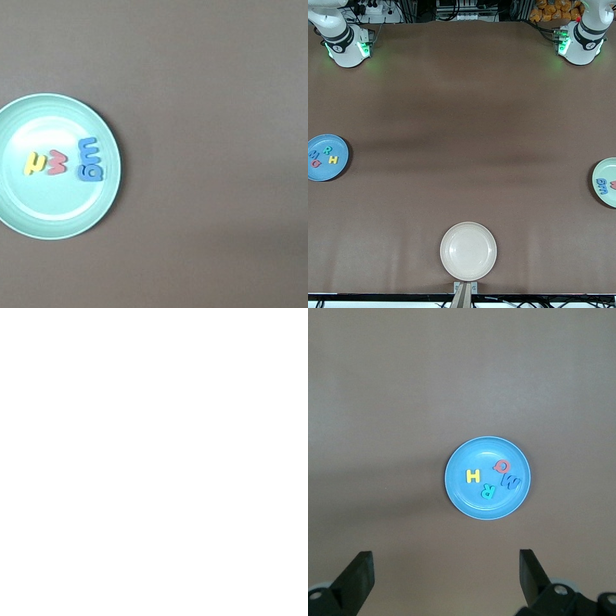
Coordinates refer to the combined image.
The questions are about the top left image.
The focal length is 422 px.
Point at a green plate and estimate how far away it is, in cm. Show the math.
Location: (16, 202)
Edge pixels: (48, 94), (48, 238)
Apparent size = 238 − 94 = 144 px
True size ≈ 19.9 cm
Distance from the camera = focal length × true size / apparent size = 422 × 19.9 / 144 = 58.3 cm
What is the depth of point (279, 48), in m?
0.567
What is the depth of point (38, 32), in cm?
57.3
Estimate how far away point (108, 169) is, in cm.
58.4
